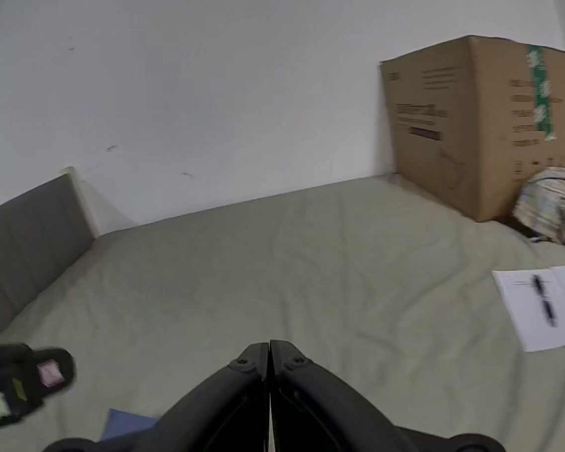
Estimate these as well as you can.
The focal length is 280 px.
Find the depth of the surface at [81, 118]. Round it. 41 in.
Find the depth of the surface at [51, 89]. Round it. 38 in.
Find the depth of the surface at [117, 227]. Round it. 50 in.
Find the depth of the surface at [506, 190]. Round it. 25 in.
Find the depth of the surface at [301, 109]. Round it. 44 in.
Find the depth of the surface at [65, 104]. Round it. 40 in.
